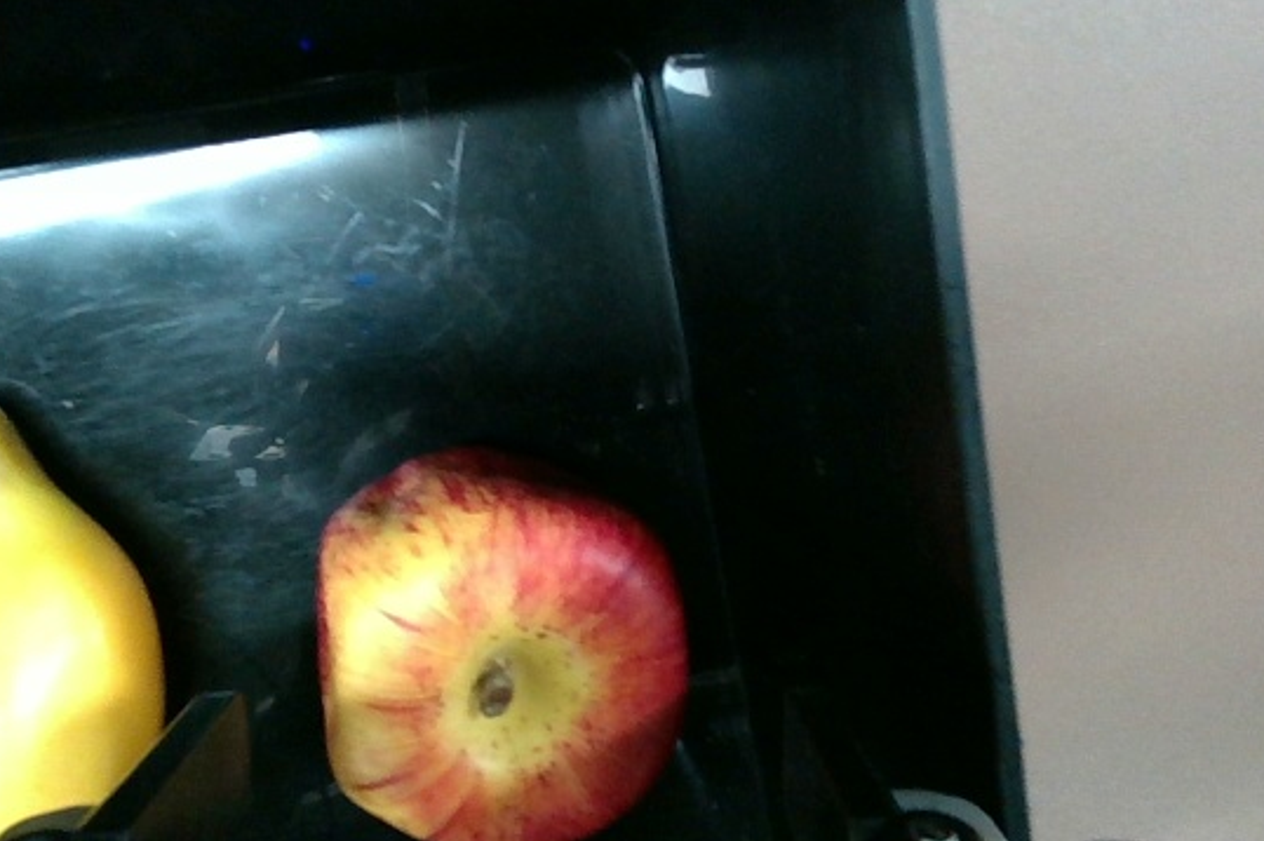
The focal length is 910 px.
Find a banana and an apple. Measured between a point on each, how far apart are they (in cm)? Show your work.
Banana: at (45, 658), depth: about 16.5 cm
Apple: at (501, 607), depth: about 15.3 cm
Gap across the image: about 8.5 cm
Depth gap = 16.5 - 15.3 = 1.2 cm
Distance = sqrt(gap across the image^2 + depth gap^2) = sqrt(8.5^2 + 1.2^2) = 8.6 cm
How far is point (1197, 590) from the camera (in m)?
0.26
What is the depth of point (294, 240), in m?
0.19
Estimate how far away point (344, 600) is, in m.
0.15
